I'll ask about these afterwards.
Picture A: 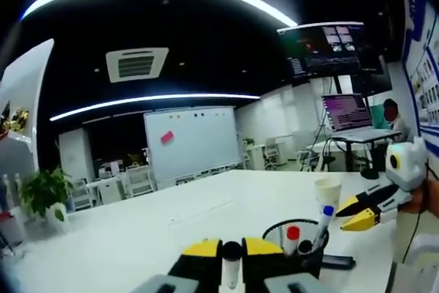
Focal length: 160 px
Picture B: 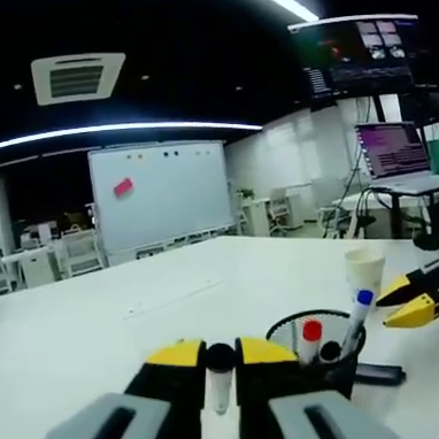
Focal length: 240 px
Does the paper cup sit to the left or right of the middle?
right
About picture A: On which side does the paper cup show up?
right
